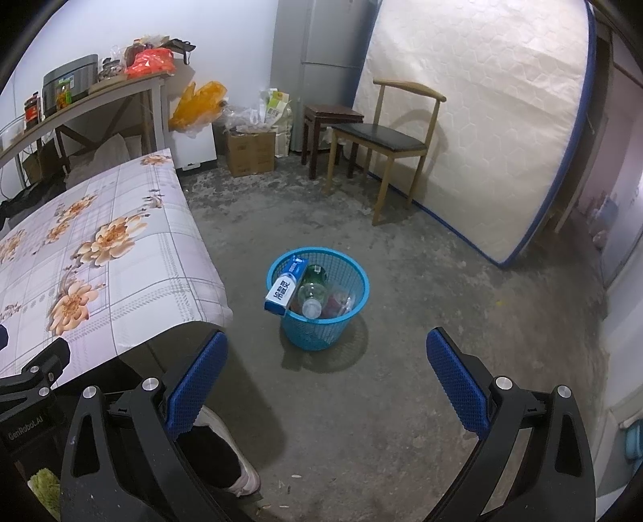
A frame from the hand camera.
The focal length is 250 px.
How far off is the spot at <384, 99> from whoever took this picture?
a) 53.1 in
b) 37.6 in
a) 53.1 in

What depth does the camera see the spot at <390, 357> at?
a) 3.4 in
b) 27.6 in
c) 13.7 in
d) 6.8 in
b) 27.6 in

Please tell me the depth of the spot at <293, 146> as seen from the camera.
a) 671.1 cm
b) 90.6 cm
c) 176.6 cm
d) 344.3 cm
c) 176.6 cm

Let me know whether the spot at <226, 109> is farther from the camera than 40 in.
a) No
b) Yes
b) Yes

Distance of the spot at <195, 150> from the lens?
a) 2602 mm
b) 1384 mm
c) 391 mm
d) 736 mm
b) 1384 mm

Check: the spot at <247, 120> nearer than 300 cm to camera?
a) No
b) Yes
b) Yes

